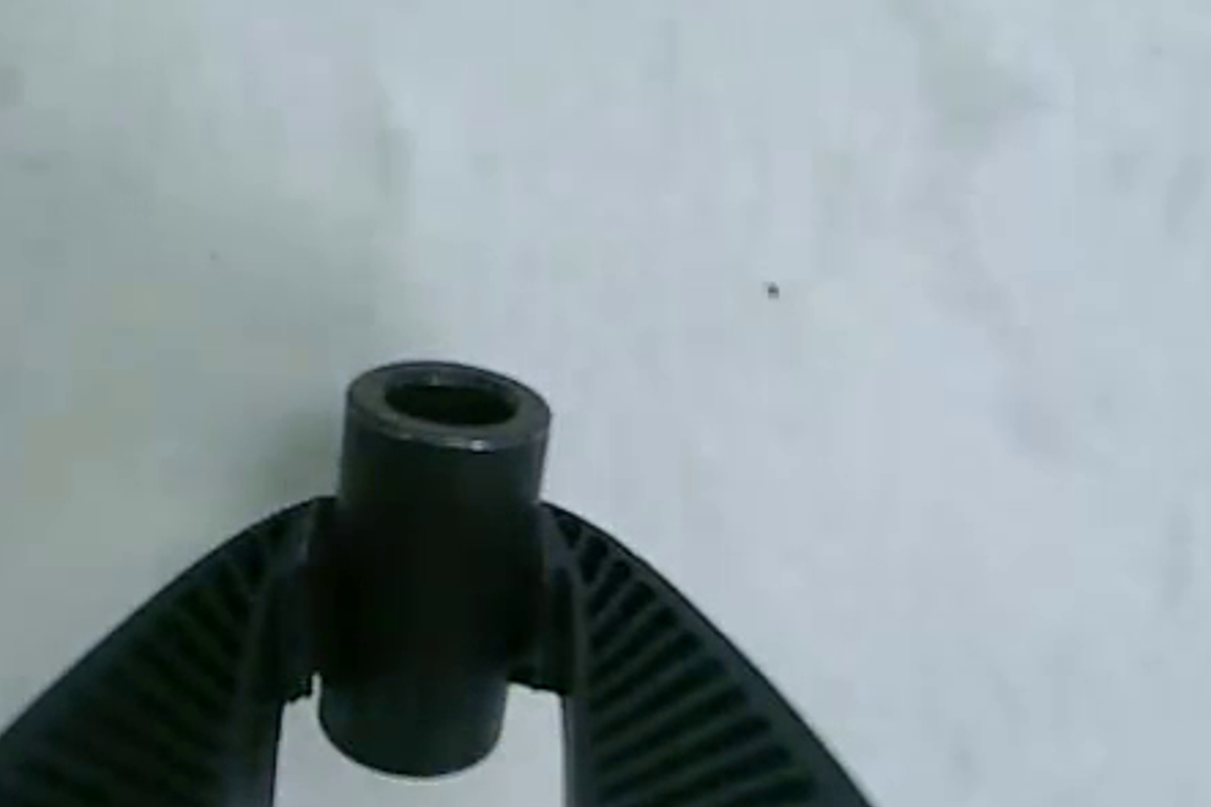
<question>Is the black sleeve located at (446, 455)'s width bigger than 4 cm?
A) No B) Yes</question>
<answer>A</answer>
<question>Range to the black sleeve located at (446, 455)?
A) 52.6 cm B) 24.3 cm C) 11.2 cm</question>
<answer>C</answer>
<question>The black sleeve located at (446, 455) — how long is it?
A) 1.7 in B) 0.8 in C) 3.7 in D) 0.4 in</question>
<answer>A</answer>
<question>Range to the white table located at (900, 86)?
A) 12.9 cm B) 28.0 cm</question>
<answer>A</answer>
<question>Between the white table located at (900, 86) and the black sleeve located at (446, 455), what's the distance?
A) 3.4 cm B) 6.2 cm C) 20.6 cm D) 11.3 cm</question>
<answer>B</answer>
